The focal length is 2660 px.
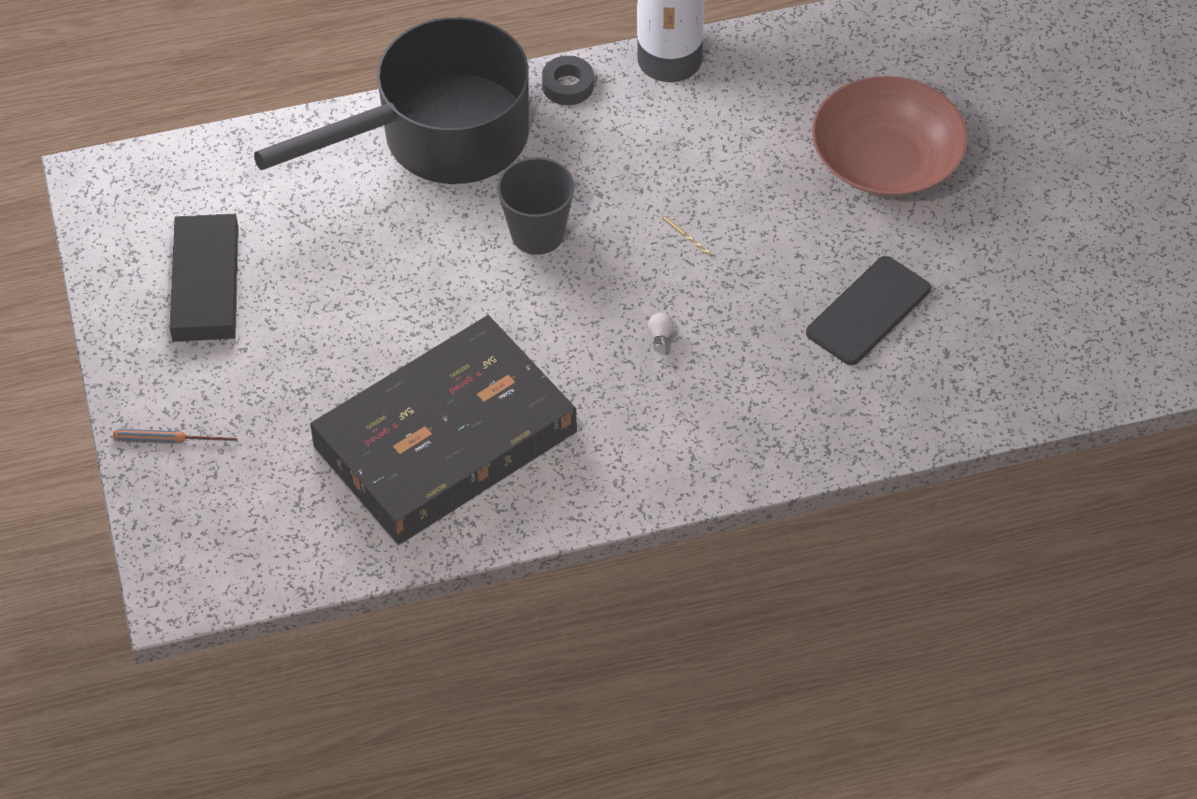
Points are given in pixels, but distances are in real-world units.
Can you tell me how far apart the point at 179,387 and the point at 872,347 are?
29.32 inches

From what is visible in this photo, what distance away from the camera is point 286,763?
3268mm

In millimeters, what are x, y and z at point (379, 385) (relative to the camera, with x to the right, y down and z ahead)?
(-230, -14, 2783)

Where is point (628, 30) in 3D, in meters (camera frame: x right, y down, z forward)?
(0.045, -0.551, 3.971)

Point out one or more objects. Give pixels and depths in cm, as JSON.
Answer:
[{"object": "cup", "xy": [536, 203], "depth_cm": 295.9}]

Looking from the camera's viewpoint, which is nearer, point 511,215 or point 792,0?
point 511,215

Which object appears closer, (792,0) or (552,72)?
(552,72)

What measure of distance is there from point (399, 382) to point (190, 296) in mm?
269

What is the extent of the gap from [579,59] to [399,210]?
0.290m

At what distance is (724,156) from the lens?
3.020m

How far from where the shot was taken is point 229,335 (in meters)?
2.870

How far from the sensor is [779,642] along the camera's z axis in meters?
3.363

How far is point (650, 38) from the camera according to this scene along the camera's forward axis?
119.61 inches

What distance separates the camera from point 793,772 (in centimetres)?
325.7

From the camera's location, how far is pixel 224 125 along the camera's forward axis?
305.2 centimetres

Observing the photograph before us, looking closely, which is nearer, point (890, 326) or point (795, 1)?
point (890, 326)

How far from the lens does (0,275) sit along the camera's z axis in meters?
3.711

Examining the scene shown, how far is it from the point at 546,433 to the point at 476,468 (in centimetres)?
8.9
